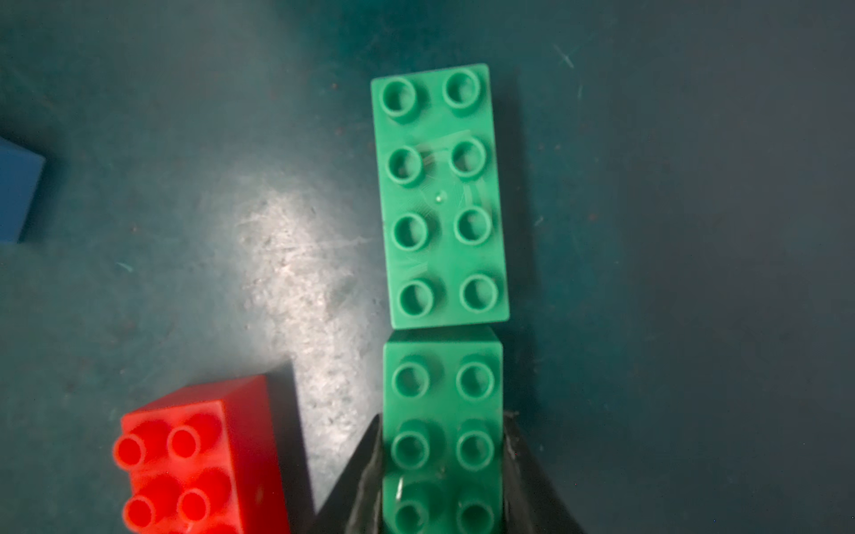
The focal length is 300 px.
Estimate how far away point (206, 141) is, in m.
0.110
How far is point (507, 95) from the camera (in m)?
0.103
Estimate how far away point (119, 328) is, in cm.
11.3
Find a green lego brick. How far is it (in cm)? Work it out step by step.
Location: (442, 416)
Edges: (382, 429), (502, 429)
Span in pixels = 502 - 382 = 120 px
True span ≈ 3.1 cm
Depth = focal length × true span / span in pixels = 300 × 3.1 / 120 = 7.8 cm
